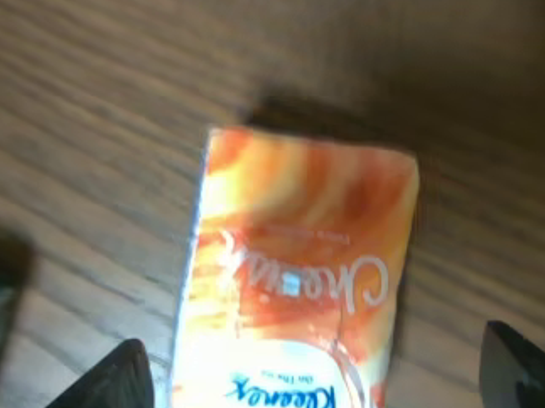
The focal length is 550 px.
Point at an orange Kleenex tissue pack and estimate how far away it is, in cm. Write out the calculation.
Pixel: (309, 199)
Endpoints: (190, 270), (395, 303)
Size in the image = sqrt((395 - 190)^2 + (303 - 270)^2) = 208 px
Actual size ≈ 5.0 cm
Distance from the camera = focal length * actual size / size in the image = 550 * 5.0 / 208 = 13.2 cm
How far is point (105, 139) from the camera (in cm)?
16.4
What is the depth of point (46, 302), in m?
0.165
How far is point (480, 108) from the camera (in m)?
0.156
